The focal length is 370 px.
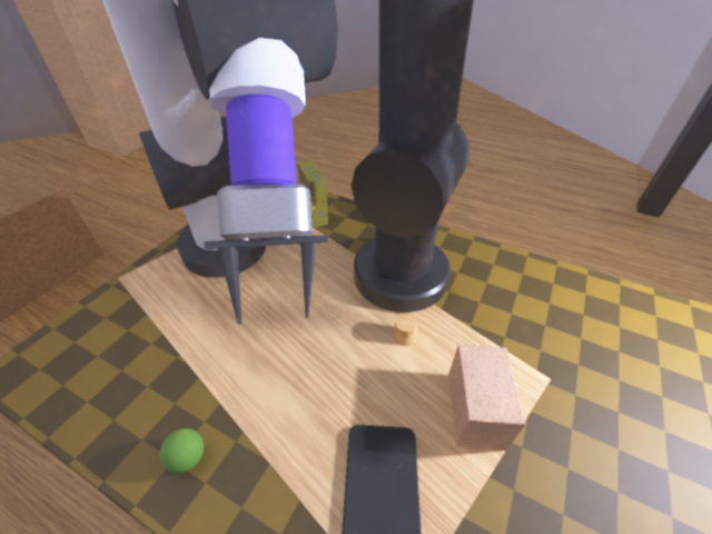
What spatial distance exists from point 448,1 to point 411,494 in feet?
1.434

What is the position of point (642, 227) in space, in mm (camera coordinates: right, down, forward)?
(1389, -191, 1804)

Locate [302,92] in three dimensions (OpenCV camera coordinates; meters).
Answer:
(-0.046, -0.148, 0.316)

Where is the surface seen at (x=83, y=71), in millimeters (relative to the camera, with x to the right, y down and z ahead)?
(-1436, -1031, 1964)

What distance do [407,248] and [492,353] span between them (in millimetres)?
162

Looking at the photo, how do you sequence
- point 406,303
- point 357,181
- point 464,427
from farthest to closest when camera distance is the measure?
point 406,303, point 357,181, point 464,427

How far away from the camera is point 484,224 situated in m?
1.818

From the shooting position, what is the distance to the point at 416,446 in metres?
0.394

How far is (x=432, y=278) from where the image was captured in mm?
526

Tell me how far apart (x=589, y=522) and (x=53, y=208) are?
1.783m

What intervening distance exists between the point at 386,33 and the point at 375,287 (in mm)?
298

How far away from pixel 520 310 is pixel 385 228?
241 mm

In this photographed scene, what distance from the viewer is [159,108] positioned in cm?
39.2

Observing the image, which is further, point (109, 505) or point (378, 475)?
point (109, 505)

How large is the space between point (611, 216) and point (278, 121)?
207.0 cm

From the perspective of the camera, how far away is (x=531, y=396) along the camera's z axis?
0.436m

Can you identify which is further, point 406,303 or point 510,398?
point 406,303

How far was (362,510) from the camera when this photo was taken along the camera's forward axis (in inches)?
13.58

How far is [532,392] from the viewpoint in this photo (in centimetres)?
44.0

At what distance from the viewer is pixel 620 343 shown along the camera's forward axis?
491 millimetres

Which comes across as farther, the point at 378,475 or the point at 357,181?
the point at 357,181

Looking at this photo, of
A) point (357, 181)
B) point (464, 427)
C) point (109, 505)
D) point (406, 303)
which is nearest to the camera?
point (464, 427)

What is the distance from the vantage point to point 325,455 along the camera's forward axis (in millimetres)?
387
